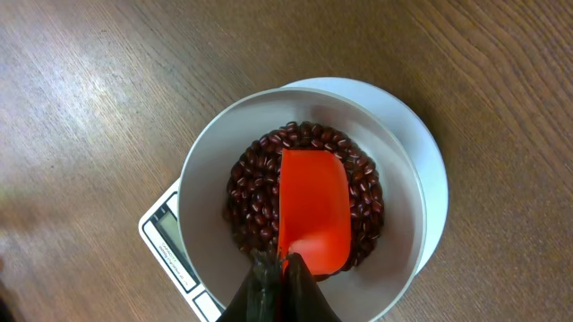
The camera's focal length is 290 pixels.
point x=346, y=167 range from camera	0.17 m
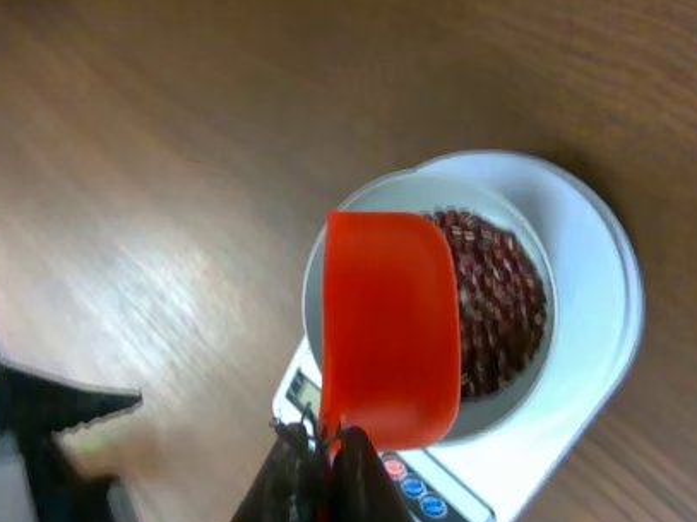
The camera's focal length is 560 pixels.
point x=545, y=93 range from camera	0.30 m
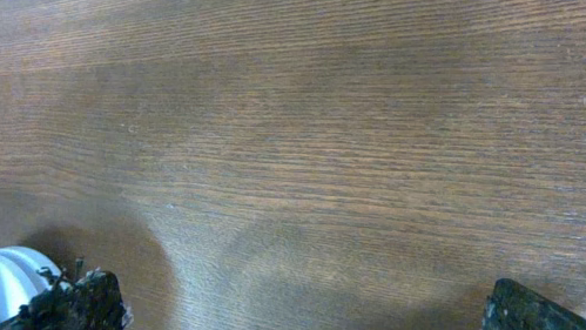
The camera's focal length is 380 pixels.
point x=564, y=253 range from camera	0.17 m
